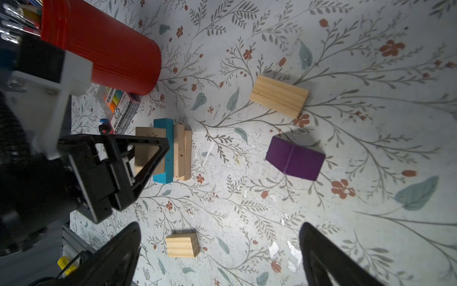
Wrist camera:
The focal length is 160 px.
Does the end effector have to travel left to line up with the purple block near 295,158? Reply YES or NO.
NO
